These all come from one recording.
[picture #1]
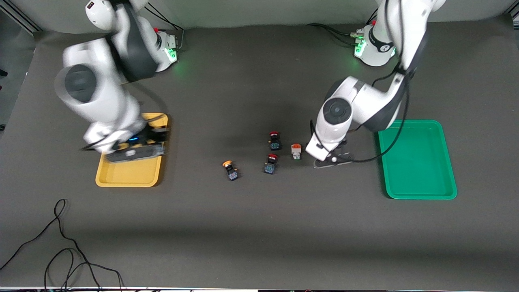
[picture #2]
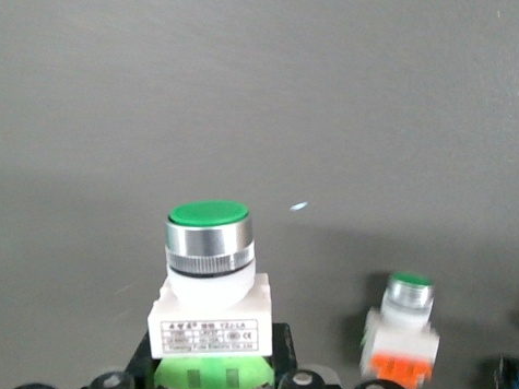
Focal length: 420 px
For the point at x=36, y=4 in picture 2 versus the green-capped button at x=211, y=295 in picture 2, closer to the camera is the green-capped button at x=211, y=295 in picture 2.
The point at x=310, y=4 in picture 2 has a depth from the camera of 24.6 cm.
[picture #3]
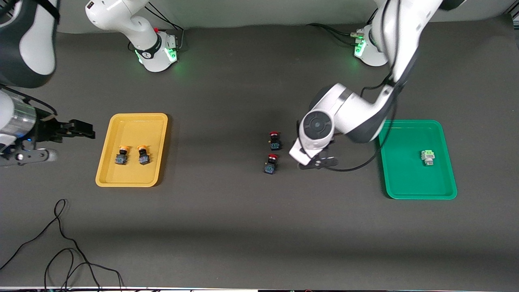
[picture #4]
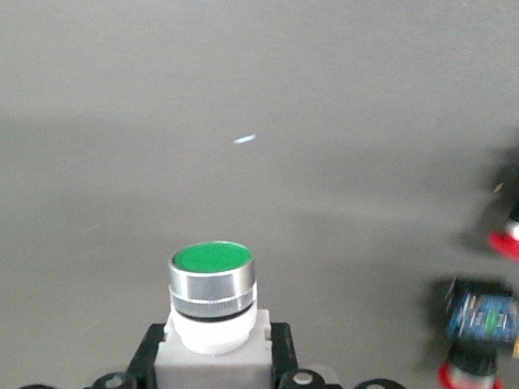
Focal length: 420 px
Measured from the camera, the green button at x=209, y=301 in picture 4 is 11.9 cm away.
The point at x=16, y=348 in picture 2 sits 30.1 cm from the camera.
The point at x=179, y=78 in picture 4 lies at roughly 25.8 cm from the camera.
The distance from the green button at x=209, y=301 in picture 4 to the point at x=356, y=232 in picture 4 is 17.4 cm.
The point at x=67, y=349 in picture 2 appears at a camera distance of 29.7 cm.
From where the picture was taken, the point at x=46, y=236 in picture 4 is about 30.7 cm away.
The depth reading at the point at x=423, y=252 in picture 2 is 26.5 cm.
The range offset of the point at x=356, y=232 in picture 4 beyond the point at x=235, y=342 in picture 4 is 15.0 cm.
